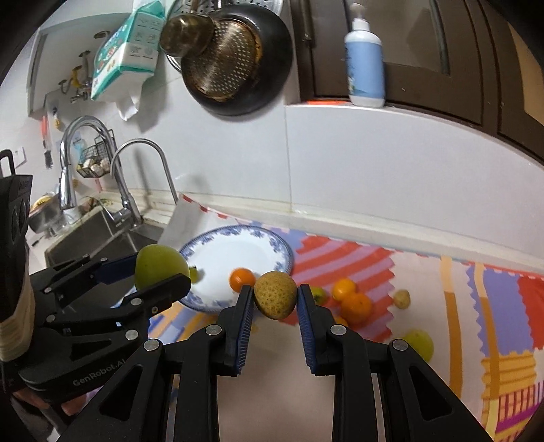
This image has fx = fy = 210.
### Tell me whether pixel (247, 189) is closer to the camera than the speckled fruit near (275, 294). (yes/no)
no

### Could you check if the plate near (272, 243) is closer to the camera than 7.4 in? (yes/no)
no

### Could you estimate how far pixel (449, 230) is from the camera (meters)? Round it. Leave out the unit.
0.29

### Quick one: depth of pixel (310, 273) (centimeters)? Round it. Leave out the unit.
34

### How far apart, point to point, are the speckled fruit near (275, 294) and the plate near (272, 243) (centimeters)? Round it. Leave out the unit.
29

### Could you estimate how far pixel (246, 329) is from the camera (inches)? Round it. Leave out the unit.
3

